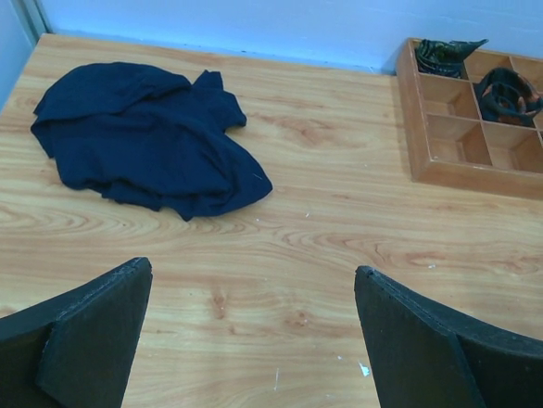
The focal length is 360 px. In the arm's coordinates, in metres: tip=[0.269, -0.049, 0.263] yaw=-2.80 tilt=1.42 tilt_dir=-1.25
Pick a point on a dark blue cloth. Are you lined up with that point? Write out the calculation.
Dark blue cloth: at (132, 133)
Where the gripper would land if lowered straight down: (226, 373)
Gap right in the image ~ -0.131 m
Gap up in the image ~ 0.260 m
Image right, in the arm's axes = (cos(yaw), sin(yaw)) = (cos(-2.80), sin(-2.80)) = (-0.942, -0.335)
Image up, in the arm's axes = (-sin(yaw), cos(yaw)) = (0.335, -0.942)
Move = gap right * image right + gap up * image up = -0.131 * (-0.942, -0.335) + 0.260 * (0.335, -0.942) = (0.211, -0.201) m
New position = tip + move = (0.269, -0.049) + (0.211, -0.201) = (0.480, -0.250) m
Distance to move = sqrt(0.211**2 + (-0.201)**2) = 0.291 m
Lined up (within 0.02 m)? 0.291 >= 0.02, so no
